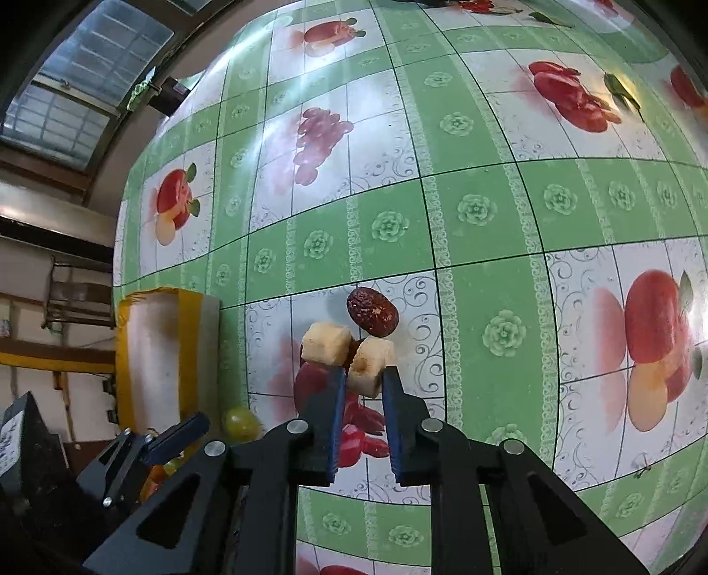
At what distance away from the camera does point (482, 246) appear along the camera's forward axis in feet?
0.435

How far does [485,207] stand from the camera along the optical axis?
5.25 inches

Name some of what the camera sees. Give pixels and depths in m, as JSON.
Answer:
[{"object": "pale banana chunk", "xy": [370, 363], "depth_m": 0.120}, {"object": "dark red date", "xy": [370, 309], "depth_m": 0.138}, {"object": "green-checked fruit-print tablecloth", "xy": [486, 220], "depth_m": 0.132}]

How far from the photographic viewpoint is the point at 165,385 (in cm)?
23.2

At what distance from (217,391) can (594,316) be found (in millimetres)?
271

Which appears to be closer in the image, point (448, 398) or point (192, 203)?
point (448, 398)

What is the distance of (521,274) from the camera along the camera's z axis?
4.82 inches

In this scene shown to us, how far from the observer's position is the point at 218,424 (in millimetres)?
193

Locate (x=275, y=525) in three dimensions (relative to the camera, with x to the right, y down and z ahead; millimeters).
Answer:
(-18, 48, 42)

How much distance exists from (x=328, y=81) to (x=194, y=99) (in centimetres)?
19.3

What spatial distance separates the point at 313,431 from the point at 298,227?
0.475 ft

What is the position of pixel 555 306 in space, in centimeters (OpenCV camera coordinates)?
(9.9, 0.1, 11.3)

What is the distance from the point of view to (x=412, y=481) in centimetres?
6.6

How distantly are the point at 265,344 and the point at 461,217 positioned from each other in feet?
0.499

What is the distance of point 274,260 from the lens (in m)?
0.190

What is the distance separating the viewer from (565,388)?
4.12 inches

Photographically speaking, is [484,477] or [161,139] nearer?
[484,477]

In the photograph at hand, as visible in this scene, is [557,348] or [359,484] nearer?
[557,348]
